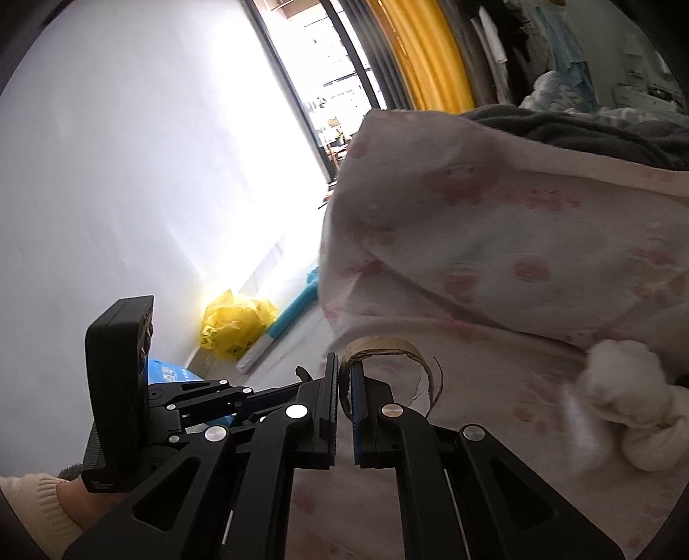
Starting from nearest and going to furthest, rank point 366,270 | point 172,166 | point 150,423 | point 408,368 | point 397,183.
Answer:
point 150,423 < point 408,368 < point 397,183 < point 366,270 < point 172,166

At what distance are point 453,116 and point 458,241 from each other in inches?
4.76

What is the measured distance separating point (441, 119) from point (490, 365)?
224 millimetres

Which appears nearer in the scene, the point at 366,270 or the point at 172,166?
the point at 366,270

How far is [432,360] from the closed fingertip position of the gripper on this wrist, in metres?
0.102

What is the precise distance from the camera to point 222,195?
119.3cm

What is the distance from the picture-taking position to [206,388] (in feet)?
0.588

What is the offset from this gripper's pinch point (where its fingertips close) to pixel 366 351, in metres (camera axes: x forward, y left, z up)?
(-0.010, -0.009, 0.009)

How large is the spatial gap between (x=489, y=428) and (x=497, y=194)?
19.7cm

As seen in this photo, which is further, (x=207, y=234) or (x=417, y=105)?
(x=417, y=105)

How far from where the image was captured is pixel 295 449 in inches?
2.61

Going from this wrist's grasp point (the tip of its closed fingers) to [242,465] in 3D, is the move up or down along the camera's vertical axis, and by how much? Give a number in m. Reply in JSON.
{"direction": "down", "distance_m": 0.017}

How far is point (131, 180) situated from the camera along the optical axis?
73.4 cm

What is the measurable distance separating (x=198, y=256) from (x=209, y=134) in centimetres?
67.7

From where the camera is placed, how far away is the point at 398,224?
10.56 inches

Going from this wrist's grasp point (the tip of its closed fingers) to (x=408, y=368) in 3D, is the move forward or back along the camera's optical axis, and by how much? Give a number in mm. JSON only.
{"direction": "forward", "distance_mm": 75}

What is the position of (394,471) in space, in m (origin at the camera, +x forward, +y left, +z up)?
(0.142, -0.033, -0.118)

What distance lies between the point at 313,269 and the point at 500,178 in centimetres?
108.7

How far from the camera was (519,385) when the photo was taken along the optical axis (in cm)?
15.5

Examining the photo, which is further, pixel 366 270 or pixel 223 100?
pixel 223 100

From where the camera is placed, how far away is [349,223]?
290 millimetres

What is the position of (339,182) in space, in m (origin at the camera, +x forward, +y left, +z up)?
(0.274, 0.005, 0.119)

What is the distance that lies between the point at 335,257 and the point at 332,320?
133 mm

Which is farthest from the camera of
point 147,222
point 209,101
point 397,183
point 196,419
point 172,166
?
point 209,101

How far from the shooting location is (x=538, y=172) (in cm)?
16.6

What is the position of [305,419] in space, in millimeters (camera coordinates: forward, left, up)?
(75, 12, -40)

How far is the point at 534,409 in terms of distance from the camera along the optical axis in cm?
13.7
